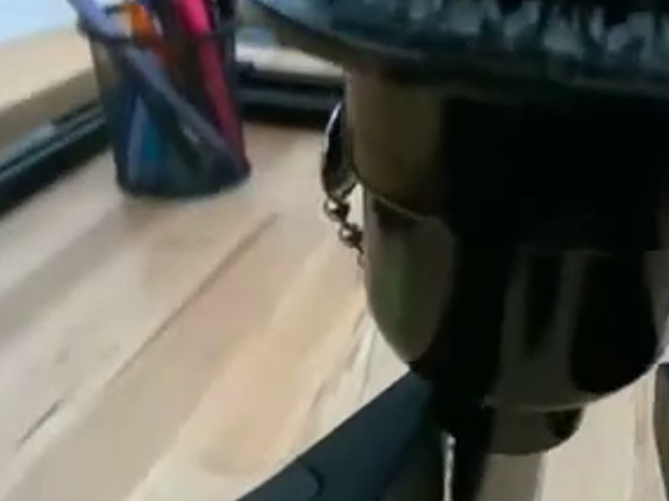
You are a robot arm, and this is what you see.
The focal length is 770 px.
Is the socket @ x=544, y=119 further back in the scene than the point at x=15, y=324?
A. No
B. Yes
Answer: A
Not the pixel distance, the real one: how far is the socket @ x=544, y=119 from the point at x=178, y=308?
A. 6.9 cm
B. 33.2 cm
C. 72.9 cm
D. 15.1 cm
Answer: B
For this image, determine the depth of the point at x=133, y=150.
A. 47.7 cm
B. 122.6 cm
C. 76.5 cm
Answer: A
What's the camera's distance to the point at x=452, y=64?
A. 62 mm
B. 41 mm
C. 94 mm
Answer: A
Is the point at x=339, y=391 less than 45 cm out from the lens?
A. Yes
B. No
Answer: A
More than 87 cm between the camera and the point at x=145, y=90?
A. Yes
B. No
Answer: B
